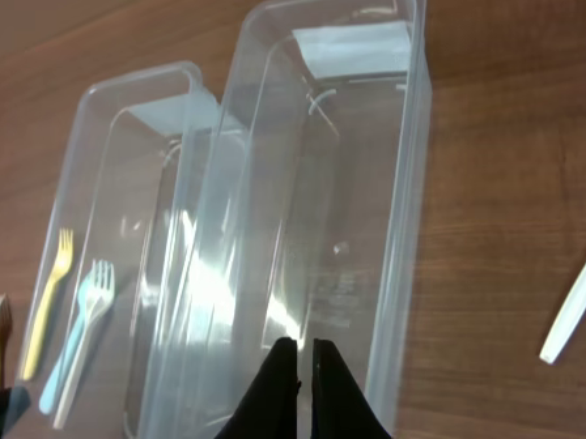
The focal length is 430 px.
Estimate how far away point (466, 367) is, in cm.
27.8
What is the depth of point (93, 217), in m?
0.47
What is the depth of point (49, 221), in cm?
49.9
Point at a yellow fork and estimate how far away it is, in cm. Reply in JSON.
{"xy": [62, 267], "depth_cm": 46.4}
